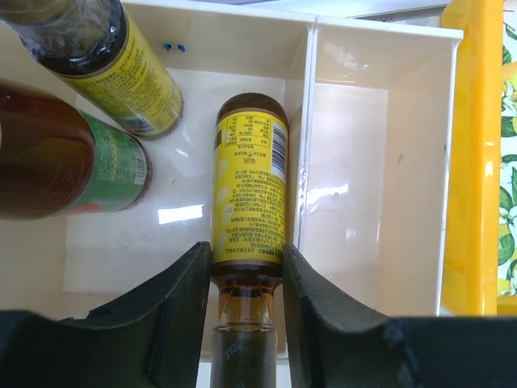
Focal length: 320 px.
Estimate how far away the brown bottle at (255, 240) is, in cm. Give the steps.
Physical size ~ 3.4 cm
Endpoints: (212, 239), (284, 242)
Apparent size = sqrt((284 - 212)**2 + (242 - 239)**2) = 72 px
Depth = focal length * physical size / apparent size = 320 * 3.4 / 72 = 15.1 cm
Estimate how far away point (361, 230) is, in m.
0.228
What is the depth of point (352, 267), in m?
0.228
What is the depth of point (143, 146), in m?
0.210
